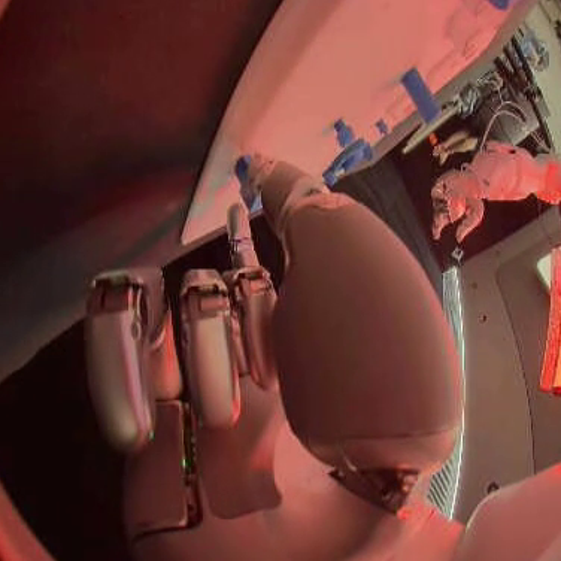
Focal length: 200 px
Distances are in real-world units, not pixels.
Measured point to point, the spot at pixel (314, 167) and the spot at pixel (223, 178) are 14.9 cm apart.
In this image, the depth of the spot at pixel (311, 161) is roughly 20.3 cm.
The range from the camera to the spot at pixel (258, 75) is 6.2 cm.
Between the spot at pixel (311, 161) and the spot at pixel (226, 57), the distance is 16.5 cm.
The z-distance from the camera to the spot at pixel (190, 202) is 13.0 cm.
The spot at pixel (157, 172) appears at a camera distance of 8.4 cm.
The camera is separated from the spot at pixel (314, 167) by 23.3 cm.
